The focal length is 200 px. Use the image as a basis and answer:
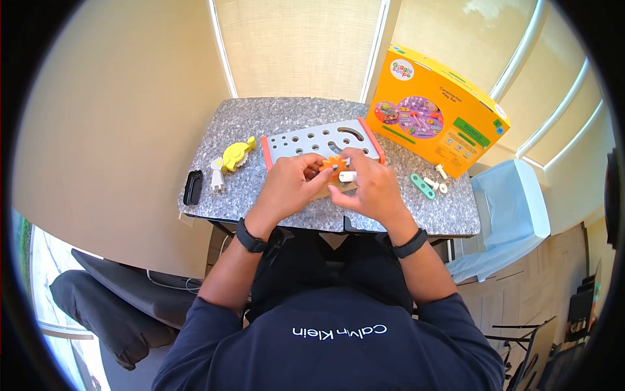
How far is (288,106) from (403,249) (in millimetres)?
597

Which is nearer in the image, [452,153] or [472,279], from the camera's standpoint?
[452,153]

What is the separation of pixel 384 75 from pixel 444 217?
1.468 feet

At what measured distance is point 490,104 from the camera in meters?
0.323

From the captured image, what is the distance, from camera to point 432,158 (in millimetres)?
582

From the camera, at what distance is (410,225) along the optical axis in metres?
0.318

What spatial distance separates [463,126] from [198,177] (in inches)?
30.65

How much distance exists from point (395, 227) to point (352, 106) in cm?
53.2

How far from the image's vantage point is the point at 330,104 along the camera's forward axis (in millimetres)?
672

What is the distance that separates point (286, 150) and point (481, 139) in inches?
20.88

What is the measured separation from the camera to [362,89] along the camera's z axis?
103.7 centimetres

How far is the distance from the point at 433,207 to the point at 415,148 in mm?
203

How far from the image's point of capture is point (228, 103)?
66.3 centimetres

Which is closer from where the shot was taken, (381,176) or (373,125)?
(381,176)

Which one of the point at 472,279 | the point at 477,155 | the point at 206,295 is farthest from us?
the point at 472,279

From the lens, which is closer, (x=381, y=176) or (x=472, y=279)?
(x=381, y=176)

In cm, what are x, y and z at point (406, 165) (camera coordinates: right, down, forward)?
(28.7, -10.5, 58.6)

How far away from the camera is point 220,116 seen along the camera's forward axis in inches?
25.07

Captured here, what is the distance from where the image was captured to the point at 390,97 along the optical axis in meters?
0.492

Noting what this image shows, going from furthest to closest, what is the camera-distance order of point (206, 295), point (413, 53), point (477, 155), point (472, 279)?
point (472, 279) → point (477, 155) → point (413, 53) → point (206, 295)

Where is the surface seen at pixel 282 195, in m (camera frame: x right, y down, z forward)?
(-0.050, -0.004, 0.287)

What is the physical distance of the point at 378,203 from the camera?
306 millimetres

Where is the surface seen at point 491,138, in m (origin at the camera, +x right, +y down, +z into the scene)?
(0.488, -0.169, 0.377)
